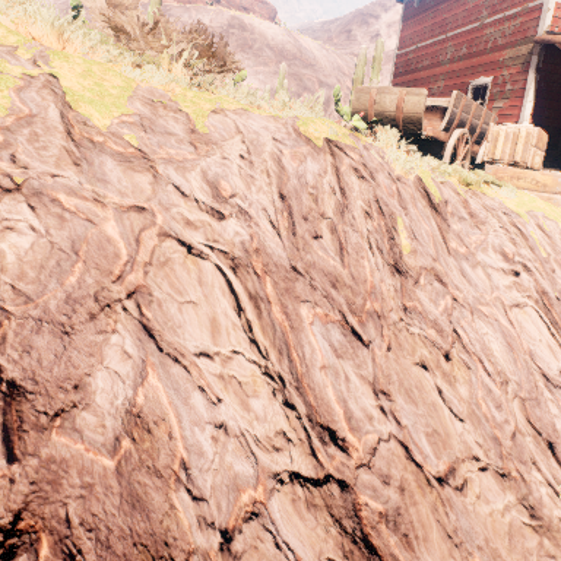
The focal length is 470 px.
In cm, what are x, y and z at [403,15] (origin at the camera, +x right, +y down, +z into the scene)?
(491, -1057, 1742)

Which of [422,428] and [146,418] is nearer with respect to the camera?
[146,418]

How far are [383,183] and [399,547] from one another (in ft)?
8.41

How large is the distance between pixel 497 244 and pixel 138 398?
3929 mm

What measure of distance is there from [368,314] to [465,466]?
94cm

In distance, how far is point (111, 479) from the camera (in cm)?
122

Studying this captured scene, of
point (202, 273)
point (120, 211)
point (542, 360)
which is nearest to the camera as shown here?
point (120, 211)

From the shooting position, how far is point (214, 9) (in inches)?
1583

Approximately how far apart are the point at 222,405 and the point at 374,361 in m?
1.16

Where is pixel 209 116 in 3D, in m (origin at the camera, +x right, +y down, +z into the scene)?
(-0.48, -1.13, 3.05)

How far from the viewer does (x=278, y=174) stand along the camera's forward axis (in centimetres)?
294

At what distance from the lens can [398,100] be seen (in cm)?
650

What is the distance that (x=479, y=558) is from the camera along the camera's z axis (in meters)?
2.35

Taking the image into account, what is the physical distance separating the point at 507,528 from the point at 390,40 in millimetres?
55536

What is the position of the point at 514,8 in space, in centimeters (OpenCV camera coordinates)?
(623, -725, 1165)

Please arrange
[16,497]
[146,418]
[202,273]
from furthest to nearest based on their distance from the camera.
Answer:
[202,273]
[146,418]
[16,497]

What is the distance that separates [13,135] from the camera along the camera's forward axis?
6.19 ft

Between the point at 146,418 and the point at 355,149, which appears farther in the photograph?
the point at 355,149

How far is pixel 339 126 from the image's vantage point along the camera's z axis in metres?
4.05

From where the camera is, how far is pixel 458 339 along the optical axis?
327cm

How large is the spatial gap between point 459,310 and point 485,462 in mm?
1039

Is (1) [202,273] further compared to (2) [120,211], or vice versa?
(1) [202,273]

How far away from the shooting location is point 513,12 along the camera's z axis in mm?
11693
